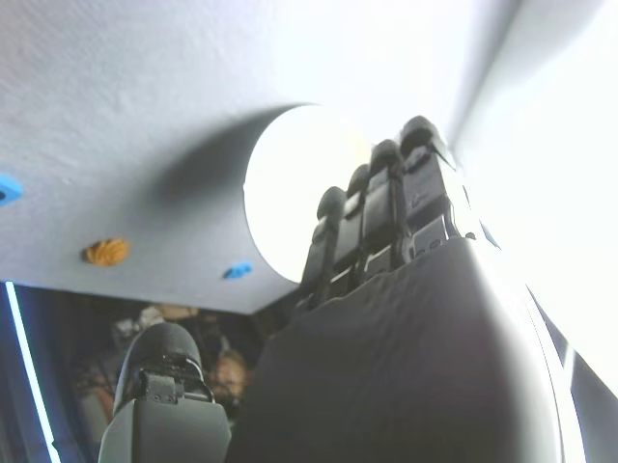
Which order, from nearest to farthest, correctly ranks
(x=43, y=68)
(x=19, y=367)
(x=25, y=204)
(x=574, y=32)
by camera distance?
(x=43, y=68) < (x=25, y=204) < (x=574, y=32) < (x=19, y=367)

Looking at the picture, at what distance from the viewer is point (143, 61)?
0.199 m

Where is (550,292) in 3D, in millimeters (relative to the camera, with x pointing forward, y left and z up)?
(688, -478, -100)

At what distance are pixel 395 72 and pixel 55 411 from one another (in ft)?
2.286

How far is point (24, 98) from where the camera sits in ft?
0.585

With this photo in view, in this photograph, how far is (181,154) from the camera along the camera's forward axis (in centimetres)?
28.6

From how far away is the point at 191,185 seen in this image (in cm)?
33.1

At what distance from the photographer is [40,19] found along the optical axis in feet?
0.499

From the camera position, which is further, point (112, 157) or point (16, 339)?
point (16, 339)

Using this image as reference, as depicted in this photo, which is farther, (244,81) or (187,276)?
(187,276)

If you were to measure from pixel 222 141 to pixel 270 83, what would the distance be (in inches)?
2.78

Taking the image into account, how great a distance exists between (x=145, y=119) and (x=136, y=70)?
4.0cm

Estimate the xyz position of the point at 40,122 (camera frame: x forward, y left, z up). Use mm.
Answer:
(195, 182, 78)

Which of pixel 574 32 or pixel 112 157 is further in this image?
pixel 574 32

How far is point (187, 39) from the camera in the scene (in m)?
0.202

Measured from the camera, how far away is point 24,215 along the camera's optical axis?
24.8cm

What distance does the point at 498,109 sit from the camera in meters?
0.532

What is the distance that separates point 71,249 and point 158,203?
96mm

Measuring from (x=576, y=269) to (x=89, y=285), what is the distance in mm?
778

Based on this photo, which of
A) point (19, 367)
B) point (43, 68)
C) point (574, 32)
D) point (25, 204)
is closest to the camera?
point (43, 68)

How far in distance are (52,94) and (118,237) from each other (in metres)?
0.185

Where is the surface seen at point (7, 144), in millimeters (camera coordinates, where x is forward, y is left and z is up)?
(194, 204, 65)

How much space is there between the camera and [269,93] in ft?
0.920
